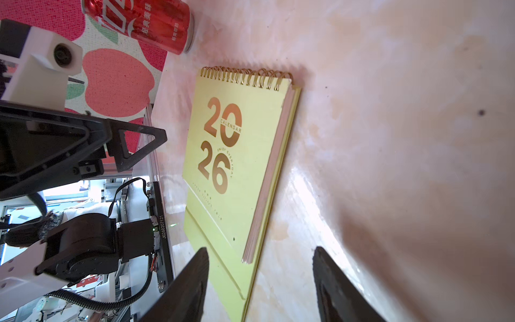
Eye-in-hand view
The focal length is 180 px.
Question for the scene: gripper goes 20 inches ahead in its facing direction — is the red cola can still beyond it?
No.
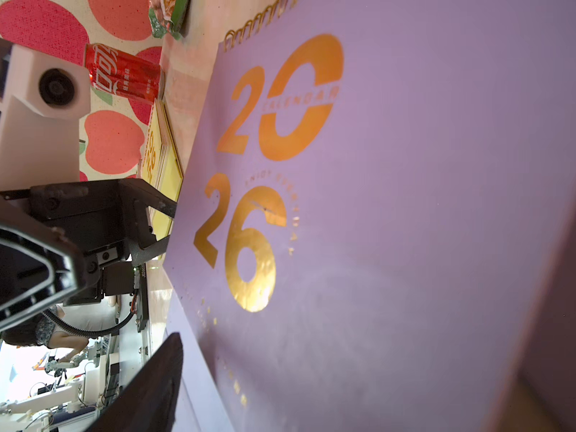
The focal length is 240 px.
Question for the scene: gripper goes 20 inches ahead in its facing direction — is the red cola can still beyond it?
No.
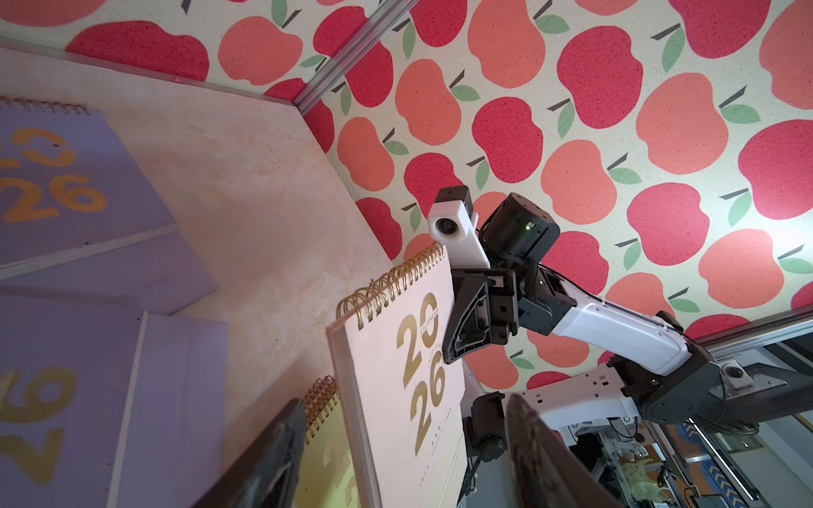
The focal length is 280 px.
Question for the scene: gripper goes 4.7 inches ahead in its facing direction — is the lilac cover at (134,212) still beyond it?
Yes.
